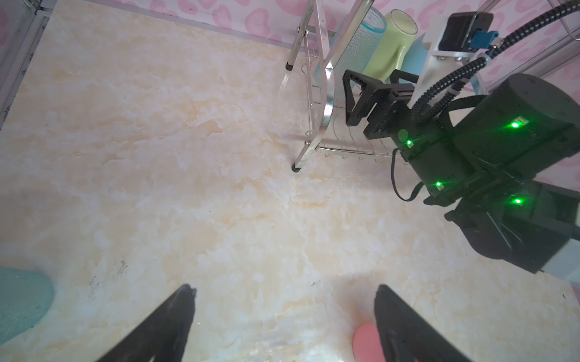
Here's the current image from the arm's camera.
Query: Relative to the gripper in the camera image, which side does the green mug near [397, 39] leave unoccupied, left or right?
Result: left
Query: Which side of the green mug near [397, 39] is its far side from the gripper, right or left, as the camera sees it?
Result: right
